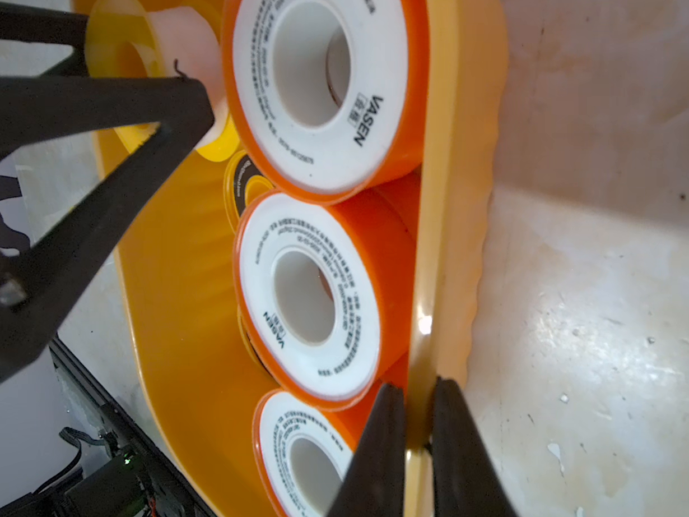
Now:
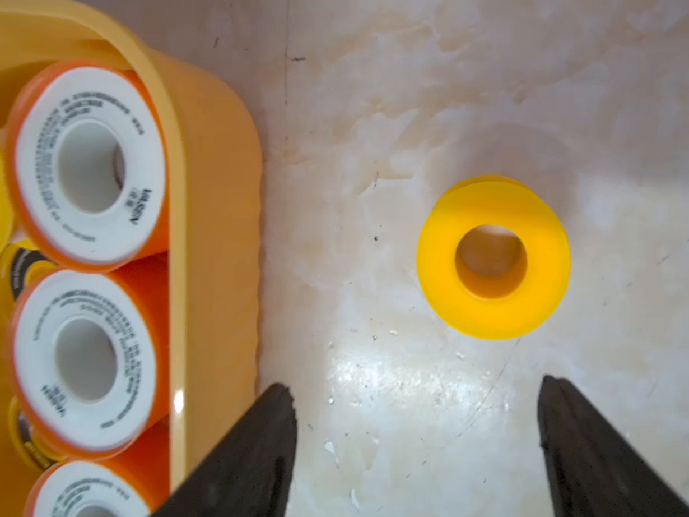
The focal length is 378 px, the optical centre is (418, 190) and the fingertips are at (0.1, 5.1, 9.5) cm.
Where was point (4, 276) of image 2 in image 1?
[229, 185]
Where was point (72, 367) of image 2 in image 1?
[290, 301]
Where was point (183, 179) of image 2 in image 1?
[453, 82]
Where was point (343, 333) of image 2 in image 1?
[596, 321]
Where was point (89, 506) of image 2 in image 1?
[305, 439]
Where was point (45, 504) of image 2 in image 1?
[268, 419]
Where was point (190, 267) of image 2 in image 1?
[444, 219]
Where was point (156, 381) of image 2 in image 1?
[381, 345]
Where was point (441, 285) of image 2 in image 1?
out of view
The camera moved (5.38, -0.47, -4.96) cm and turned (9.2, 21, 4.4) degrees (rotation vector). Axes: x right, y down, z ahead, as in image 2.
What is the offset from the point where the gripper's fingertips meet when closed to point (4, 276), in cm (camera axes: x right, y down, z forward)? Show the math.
Same point in image 1: (229, 185)
Lens distortion: small, but non-square pixels can throw off triangulation
Depth by eye ≈ 19.6 cm
Right of the camera ≈ -21.6 cm
Down from the camera ≈ 4.2 cm
From the fingertips = (right, down, depth) - fingertips = (-21.6, 4.2, 19.6) - (0.1, 5.1, 9.5) = (-21.7, -0.9, 10.1) cm
Between the fingers? no
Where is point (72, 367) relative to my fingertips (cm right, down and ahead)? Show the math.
Same point in image 1: (290, 301)
Lens distortion: small
Corrected for the turn = (290, 301) rotated by (-9.2, -21, -4.4) degrees = (101, 427)
Parallax in y = 427 - 367 = 60 px
Pixels from centre = 427 - 190 = 237 px
Depth = (focal length * move down - pixels from centre * move ahead) / parallax = (378 * (-0.47) - 237 * (-4.96)) / 60 = (-177.66 - (-1175.52)) / 60 = 997.86 / 60 = 16.6 cm
Right of the camera ≈ -15.2 cm
Down from the camera ≈ 7.3 cm
From the fingertips = (right, down, depth) - fingertips = (-15.2, 7.3, 16.6) - (0.1, 5.1, 9.5) = (-15.3, 2.2, 7.1) cm
Between the fingers? no
